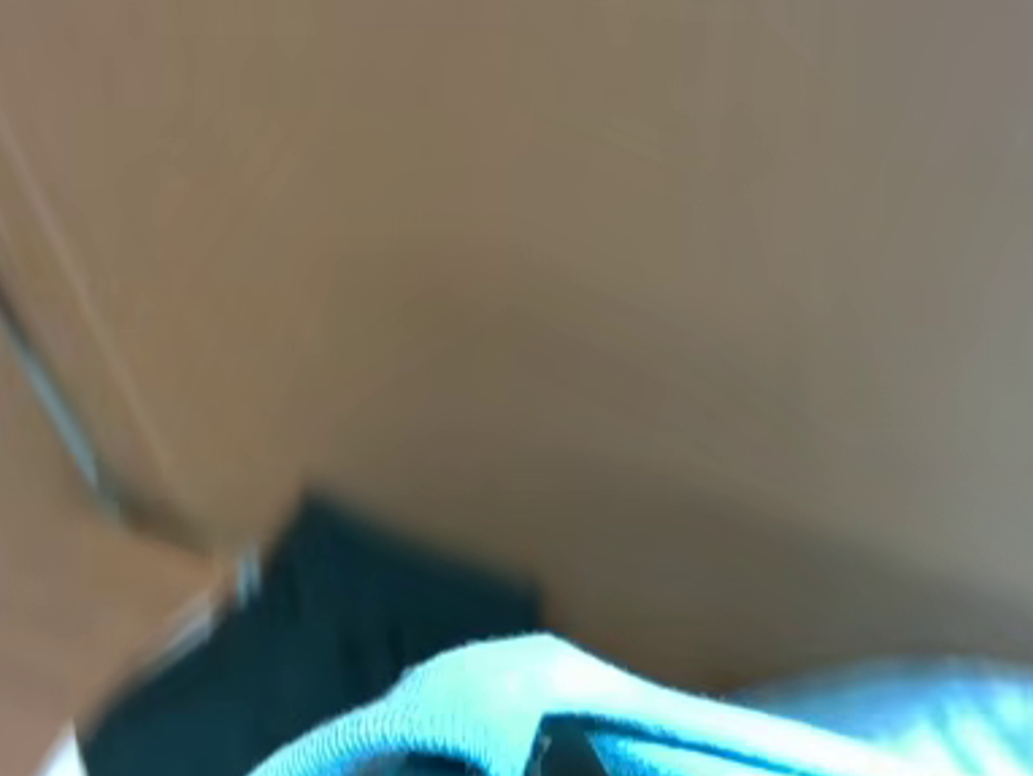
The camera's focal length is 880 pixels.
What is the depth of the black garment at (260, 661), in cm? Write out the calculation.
Real size: about 22.0 cm
Edges: (87, 765), (437, 555)
Apparent size = sqrt((437 - 87)^2 + (765 - 555)^2) = 408 px
Depth = focal length * real size / apparent size = 880 * 22.0 / 408 = 47.5 cm
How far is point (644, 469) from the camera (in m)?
0.427
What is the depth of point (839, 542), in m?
0.413
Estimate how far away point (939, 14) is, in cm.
23.6
